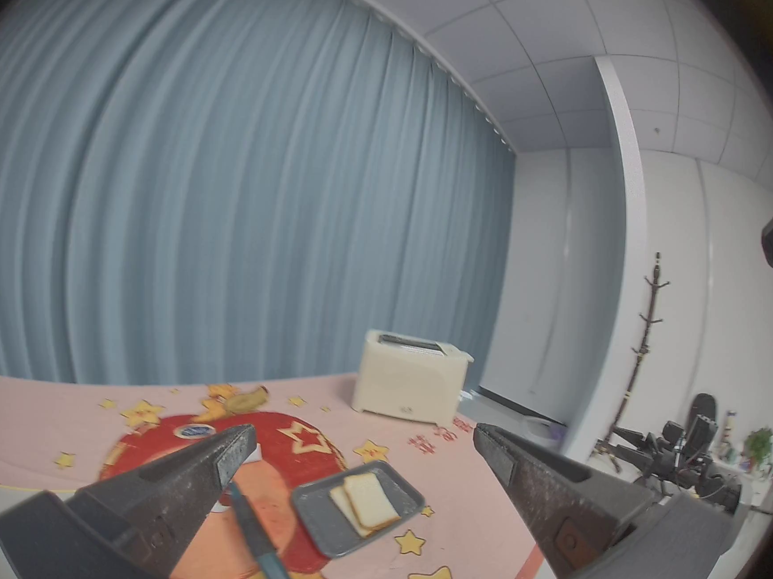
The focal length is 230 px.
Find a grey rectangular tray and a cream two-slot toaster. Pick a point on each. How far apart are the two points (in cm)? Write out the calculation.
Grey rectangular tray: pixel (320, 526), depth ≈ 20.8 cm
Cream two-slot toaster: pixel (411, 377), depth ≈ 45.1 cm
Difference across the image ≈ 19.2 cm
Depth difference = 45.1 − 20.8 = 24.3 cm
Straight-line distance = √(difference across the image² + depth difference²) = √(19.2² + 24.3²) = 31.0 cm
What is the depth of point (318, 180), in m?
0.959
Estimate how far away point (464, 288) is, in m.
1.780
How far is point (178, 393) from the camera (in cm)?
39.4
